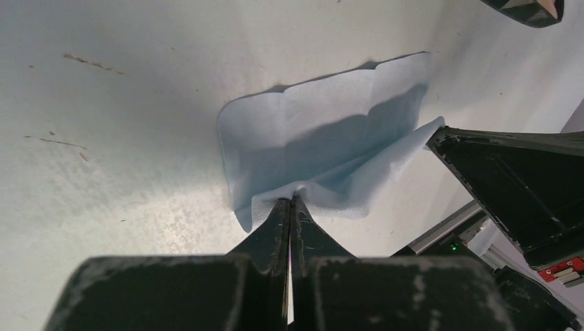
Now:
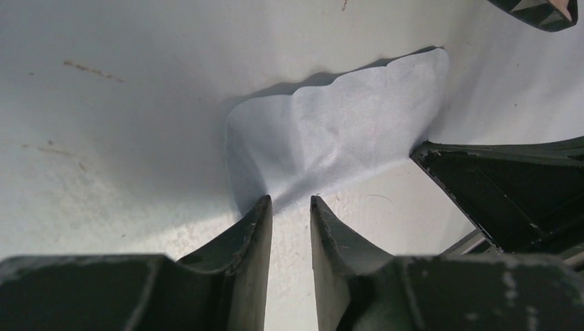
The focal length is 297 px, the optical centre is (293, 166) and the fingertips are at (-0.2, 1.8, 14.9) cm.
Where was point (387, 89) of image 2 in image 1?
[377, 90]
